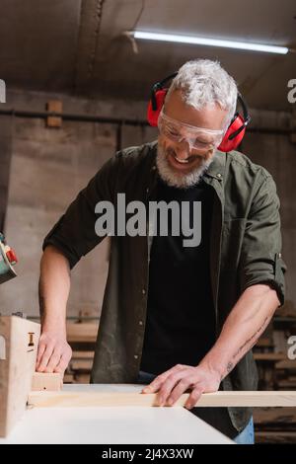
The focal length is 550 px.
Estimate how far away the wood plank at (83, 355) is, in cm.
601.2
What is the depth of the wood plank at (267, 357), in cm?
633.2
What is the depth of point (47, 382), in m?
1.741
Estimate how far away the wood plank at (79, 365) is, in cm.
605.9
